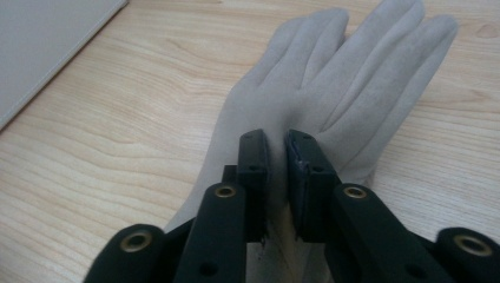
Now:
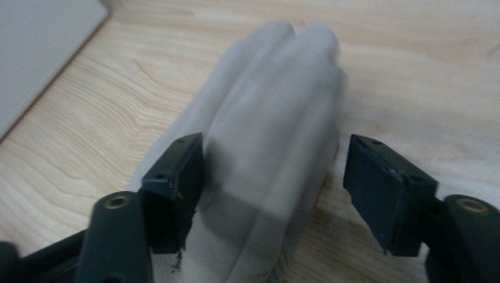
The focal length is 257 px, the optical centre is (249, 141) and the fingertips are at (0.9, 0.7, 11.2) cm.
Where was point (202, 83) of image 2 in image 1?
[249, 56]
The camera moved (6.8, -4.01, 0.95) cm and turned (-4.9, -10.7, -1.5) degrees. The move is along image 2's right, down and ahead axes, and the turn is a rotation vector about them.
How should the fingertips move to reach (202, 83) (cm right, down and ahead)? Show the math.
Same point in image 1: (249, 56)
Lens distortion: small
Without the rotation = (249, 56) rotated by (4.9, 10.7, 1.5) degrees = (301, 30)
Parallax in x = 301 - 202 = 99 px
Pixels from centre = 301 - 249 = 52 px
Depth = (focal length * move right - pixels from centre * move ahead) / parallax = (257 * 6.8 - 52 * 0.95) / 99 = (1747.6 - 49.4) / 99 = 1698.2 / 99 = 17.2 cm
Right of the camera = (x - centre x) * depth / focal length = (202 - 249) * 17.2 / 257 = -3.1 cm
Down from the camera = (y - centre y) * depth / focal length = (83 - 141) * 17.2 / 257 = -3.9 cm
Offset = (right, down, depth) - fingertips = (-3.1, -3.9, 17.2) - (0.9, 0.7, 11.2) = (-4.0, -4.6, 6.0) cm
Between the fingers? no
